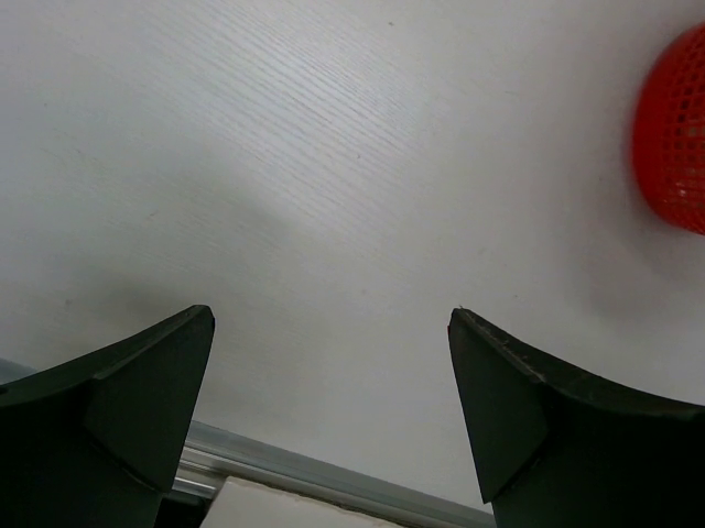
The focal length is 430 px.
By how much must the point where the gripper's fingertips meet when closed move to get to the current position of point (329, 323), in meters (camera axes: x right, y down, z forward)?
(-0.005, 0.022, 0.155)

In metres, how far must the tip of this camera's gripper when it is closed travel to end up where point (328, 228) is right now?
0.14

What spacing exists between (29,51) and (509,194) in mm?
308

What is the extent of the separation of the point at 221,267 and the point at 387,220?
114mm

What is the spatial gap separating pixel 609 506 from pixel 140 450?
95 mm

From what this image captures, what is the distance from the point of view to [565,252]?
0.35 m

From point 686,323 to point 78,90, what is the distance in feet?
1.75

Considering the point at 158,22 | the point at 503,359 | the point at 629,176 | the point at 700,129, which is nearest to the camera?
the point at 503,359

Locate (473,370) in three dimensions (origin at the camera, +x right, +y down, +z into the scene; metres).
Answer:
(0.036, 0.029, 0.122)

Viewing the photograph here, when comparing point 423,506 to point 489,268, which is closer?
point 489,268

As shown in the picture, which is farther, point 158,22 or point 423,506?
point 423,506

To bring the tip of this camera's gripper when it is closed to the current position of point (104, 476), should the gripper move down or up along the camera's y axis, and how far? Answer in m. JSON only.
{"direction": "down", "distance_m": 0.025}

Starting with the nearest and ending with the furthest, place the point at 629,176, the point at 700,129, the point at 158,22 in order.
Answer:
the point at 158,22
the point at 700,129
the point at 629,176

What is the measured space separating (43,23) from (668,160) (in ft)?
1.33

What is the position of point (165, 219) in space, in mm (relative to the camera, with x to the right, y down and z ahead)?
(-106, -29, 257)

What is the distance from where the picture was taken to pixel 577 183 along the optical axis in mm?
337

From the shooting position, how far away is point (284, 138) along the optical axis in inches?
10.46

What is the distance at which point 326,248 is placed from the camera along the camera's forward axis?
0.29m

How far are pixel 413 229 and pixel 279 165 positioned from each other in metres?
0.10

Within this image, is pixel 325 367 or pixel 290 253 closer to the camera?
pixel 290 253

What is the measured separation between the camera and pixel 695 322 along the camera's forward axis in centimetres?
42.0

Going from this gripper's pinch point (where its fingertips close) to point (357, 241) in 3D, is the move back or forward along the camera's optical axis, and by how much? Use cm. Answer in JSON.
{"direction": "forward", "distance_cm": 14.6}

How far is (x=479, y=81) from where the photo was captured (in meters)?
0.29

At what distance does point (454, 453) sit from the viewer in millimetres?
367

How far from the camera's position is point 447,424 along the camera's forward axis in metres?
0.36

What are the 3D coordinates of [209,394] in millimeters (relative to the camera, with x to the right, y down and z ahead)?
(-90, 85, 290)

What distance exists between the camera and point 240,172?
26.3 cm
